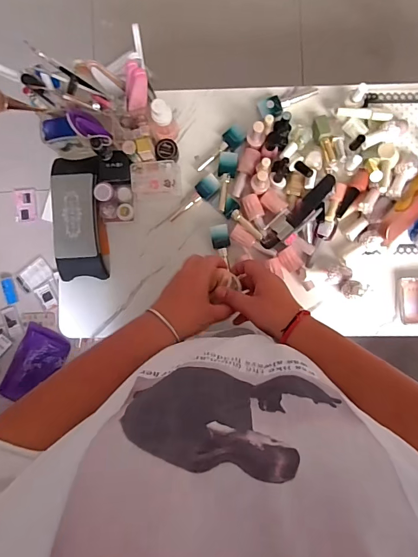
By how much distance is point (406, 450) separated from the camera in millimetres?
280

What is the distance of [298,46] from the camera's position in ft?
4.83

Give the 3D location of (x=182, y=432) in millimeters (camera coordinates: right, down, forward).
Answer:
(-18, 107, 264)

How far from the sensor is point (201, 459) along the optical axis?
0.790ft

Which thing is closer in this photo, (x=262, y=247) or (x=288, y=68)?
(x=262, y=247)

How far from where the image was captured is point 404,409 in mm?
387

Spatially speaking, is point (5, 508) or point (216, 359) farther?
point (216, 359)

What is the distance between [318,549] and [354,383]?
24.6cm

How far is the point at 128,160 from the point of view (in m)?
0.65

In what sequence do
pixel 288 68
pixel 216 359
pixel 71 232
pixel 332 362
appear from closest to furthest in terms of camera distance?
1. pixel 216 359
2. pixel 332 362
3. pixel 71 232
4. pixel 288 68

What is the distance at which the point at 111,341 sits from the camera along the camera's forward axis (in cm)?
45.4

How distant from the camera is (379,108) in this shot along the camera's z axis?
0.67 meters

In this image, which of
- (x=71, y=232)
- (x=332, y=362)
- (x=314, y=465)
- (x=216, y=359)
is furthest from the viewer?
(x=71, y=232)

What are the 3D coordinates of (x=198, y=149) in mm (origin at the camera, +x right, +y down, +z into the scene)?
(-18, -231, 683)

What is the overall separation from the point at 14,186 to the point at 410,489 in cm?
153.0

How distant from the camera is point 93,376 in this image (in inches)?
16.21

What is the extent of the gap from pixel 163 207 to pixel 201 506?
0.53 meters

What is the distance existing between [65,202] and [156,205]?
0.498 ft

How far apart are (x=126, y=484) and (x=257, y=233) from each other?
48.2cm

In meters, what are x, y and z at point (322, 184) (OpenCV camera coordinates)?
(0.191, -0.158, 0.638)

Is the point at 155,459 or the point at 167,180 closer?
the point at 155,459

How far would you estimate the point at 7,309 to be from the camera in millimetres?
1435

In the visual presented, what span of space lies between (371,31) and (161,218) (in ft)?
4.25
